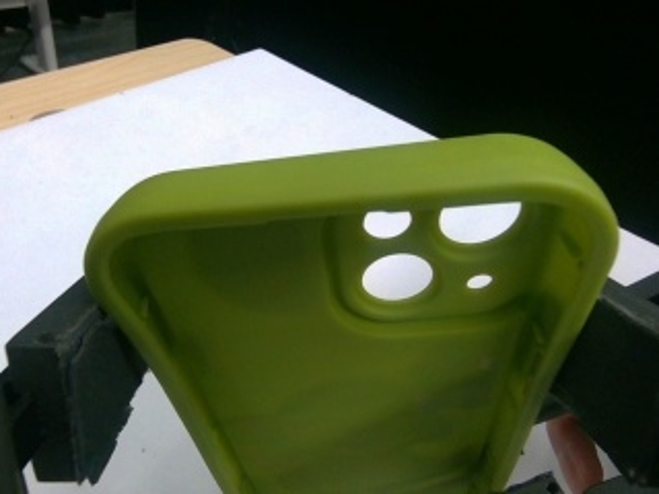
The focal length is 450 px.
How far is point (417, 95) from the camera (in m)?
0.994
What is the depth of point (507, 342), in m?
0.086
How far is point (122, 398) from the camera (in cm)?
7.8
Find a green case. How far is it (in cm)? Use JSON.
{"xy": [344, 390], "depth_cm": 9.2}
